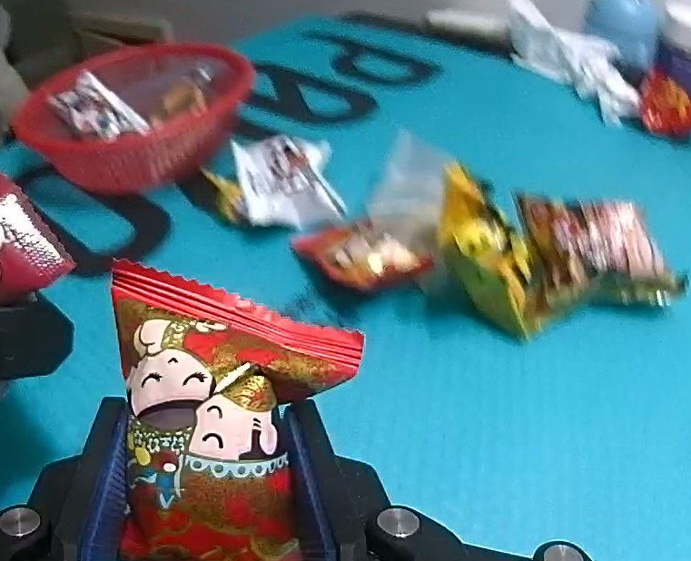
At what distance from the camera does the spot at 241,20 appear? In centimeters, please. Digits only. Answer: 84.6
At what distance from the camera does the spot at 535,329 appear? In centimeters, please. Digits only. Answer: 27.4
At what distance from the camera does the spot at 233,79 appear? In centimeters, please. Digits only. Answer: 40.1
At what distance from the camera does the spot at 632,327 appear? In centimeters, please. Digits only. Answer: 27.8
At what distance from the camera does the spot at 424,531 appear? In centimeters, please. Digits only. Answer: 7.9
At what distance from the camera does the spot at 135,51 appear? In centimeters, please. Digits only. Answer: 42.3
